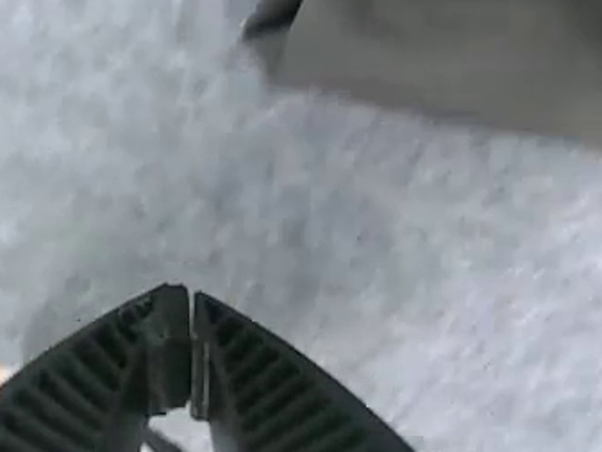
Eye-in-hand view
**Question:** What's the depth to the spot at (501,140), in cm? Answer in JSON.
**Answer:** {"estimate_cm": 19.8}

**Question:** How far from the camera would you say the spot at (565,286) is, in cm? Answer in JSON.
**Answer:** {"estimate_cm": 22.3}

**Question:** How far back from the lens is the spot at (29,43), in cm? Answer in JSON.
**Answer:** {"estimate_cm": 18.5}

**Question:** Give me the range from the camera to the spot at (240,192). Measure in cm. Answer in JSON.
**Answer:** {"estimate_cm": 20.7}

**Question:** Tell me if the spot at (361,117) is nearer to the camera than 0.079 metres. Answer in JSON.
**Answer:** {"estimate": false}

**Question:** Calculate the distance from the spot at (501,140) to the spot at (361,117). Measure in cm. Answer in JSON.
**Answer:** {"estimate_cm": 3.4}

